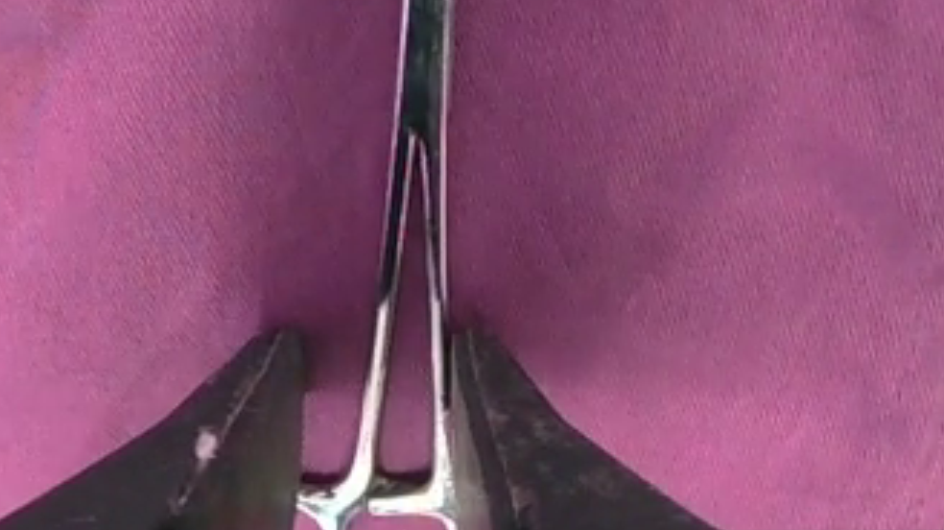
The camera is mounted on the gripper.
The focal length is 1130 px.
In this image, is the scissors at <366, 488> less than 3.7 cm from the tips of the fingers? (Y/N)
Y
